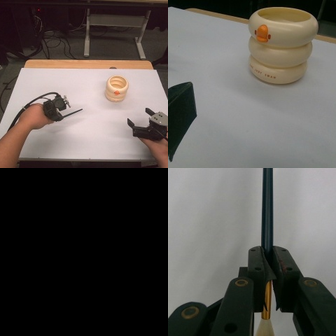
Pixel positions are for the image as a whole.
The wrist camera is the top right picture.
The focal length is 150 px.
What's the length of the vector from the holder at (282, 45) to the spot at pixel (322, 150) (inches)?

About 5.3 in.

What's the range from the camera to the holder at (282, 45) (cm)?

About 20.1 cm.

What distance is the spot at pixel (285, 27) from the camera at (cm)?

About 19.0 cm.

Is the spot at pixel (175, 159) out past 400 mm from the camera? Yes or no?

No.

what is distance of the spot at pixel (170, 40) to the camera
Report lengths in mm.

About 379 mm.

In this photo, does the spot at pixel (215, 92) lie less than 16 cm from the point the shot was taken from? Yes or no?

No.

